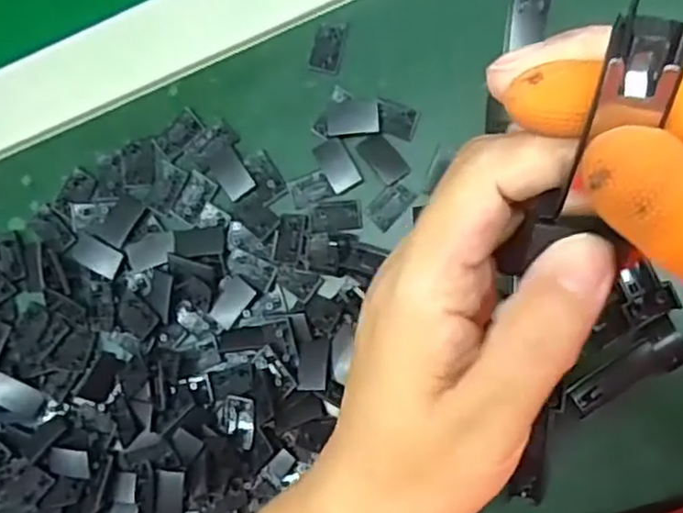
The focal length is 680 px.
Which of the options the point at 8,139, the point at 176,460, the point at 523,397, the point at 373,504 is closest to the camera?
the point at 523,397

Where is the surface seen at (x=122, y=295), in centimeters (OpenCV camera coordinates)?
(-11.1, 2.2, 37.2)

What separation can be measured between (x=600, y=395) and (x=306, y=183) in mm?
179

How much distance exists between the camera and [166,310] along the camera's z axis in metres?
0.363

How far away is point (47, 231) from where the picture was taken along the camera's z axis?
38.8 cm

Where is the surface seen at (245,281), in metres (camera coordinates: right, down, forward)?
(-0.047, 0.014, 0.356)

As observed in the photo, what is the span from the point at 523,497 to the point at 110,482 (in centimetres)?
21.0

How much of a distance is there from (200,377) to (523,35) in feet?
0.729

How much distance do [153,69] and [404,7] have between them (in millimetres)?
133

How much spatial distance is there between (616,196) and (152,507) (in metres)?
0.294

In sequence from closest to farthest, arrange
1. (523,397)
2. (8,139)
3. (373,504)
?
(523,397), (373,504), (8,139)

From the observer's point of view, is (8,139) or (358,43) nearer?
(358,43)

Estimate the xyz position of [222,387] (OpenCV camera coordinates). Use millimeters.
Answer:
(-59, 68, 354)

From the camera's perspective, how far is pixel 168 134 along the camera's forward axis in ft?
1.237

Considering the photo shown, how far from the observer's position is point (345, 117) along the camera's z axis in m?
0.351

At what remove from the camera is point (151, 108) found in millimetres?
381

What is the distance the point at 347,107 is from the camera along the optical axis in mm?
352

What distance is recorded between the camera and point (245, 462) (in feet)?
1.131

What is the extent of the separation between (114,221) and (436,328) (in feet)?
0.826

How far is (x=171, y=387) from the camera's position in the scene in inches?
13.99

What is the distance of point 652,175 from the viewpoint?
0.453 feet

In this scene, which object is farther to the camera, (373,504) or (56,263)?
(56,263)

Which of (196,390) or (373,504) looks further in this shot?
(196,390)
